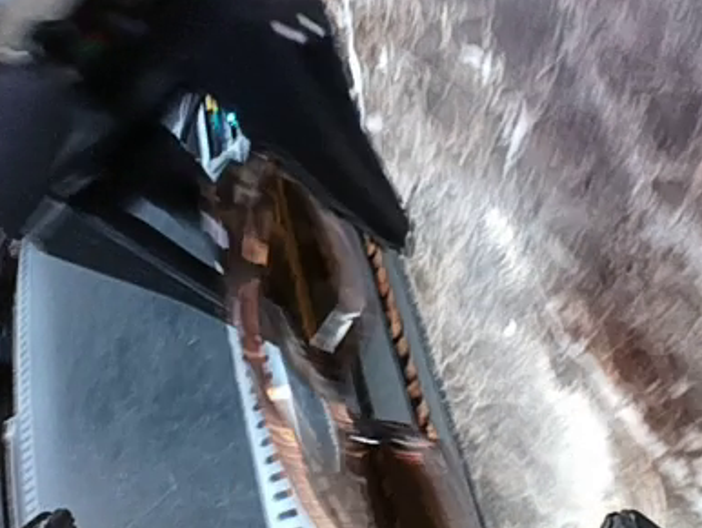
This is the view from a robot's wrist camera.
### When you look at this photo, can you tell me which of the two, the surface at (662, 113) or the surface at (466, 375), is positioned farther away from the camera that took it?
surface at (466, 375)

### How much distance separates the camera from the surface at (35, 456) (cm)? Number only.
54.3

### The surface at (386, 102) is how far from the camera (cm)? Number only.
34.0

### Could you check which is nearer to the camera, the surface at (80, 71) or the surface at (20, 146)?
surface at (20, 146)

